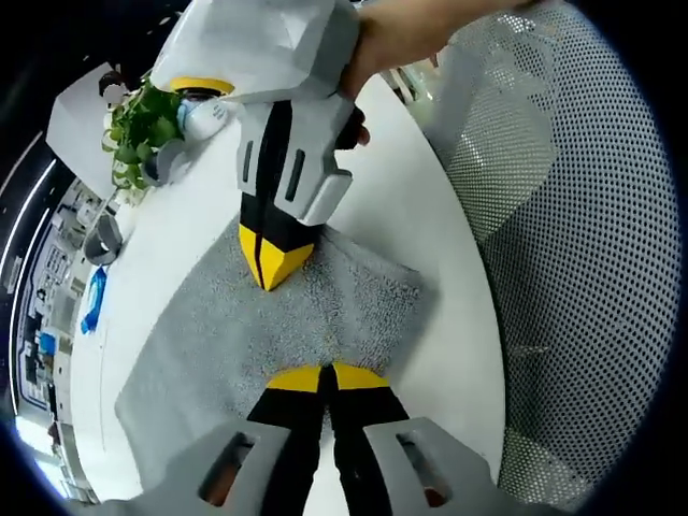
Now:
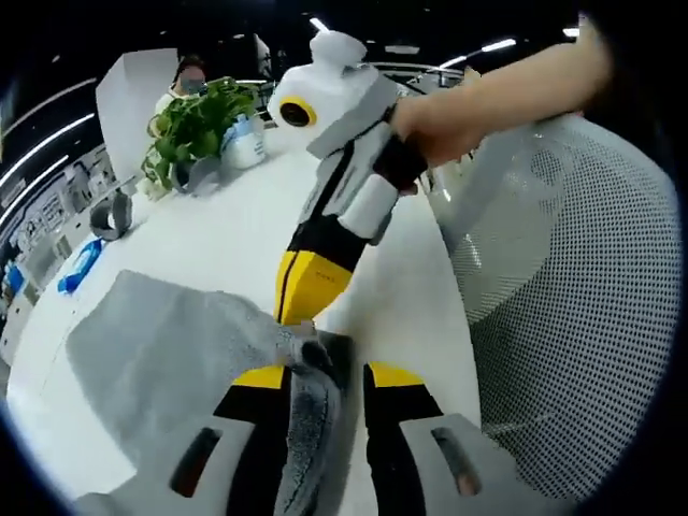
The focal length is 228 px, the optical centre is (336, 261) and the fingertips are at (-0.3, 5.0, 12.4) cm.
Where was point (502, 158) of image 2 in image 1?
[480, 53]
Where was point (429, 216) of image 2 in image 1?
[413, 130]
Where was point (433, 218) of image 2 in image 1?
[419, 130]
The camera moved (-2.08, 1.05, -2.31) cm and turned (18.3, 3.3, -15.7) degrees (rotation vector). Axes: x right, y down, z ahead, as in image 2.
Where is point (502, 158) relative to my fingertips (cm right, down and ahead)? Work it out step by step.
In image 1: (480, 53)
Lens distortion: too large to triangulate
Depth ≈ 17.5 cm
Right of the camera ≈ 17.6 cm
Down from the camera ≈ -10.9 cm
From the fingertips = (right, down, depth) − fingertips = (17.6, -10.9, 17.5) − (-0.3, 5.0, 12.4) = (17.9, -15.9, 5.1) cm
Is that point where the fingertips would close? no
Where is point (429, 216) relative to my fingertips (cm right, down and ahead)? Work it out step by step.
In image 1: (413, 130)
Lens distortion: too large to triangulate
Depth ≈ 28.7 cm
Right of the camera ≈ 12.6 cm
Down from the camera ≈ -6.1 cm
From the fingertips = (right, down, depth) − fingertips = (12.6, -6.1, 28.7) − (-0.3, 5.0, 12.4) = (12.9, -11.1, 16.3) cm
Is that point where the fingertips would close? no
